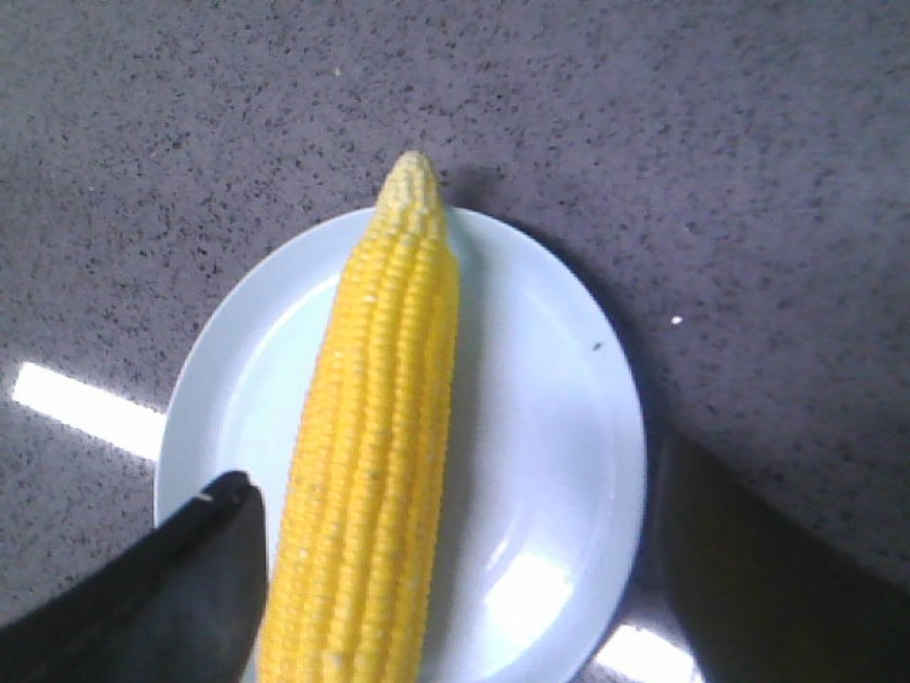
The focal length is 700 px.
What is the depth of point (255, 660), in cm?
21.3
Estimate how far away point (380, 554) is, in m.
0.200
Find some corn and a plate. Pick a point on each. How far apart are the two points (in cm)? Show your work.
Corn: pixel (377, 471), depth ≈ 20.2 cm
Plate: pixel (553, 429), depth ≈ 22.5 cm
Gap across the image ≈ 5.5 cm
Depth gap = 22.5 − 20.2 = 2.3 cm
Distance = √(gap across the image² + depth gap²) = √(5.5² + 2.3²) = 6.0 cm
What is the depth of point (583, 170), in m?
0.248
